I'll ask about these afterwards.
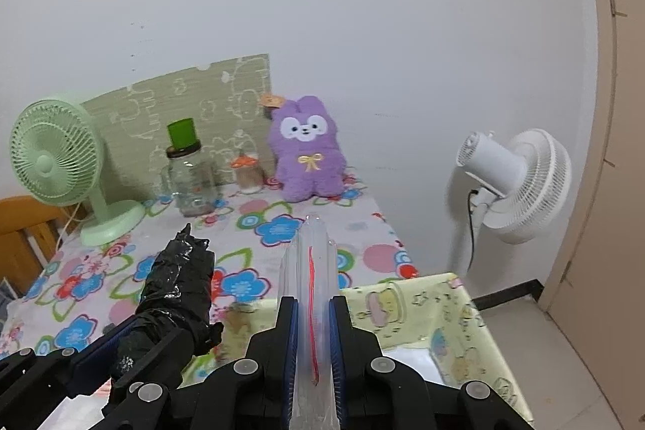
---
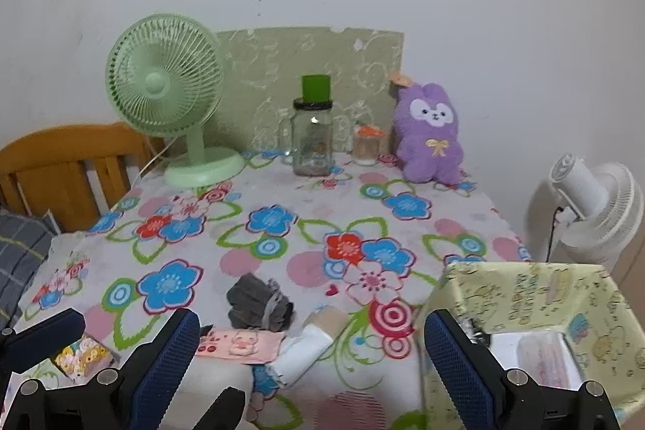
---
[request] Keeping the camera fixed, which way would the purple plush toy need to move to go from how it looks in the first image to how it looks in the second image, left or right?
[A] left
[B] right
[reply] B
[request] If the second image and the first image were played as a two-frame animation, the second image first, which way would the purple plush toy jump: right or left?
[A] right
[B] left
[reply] B
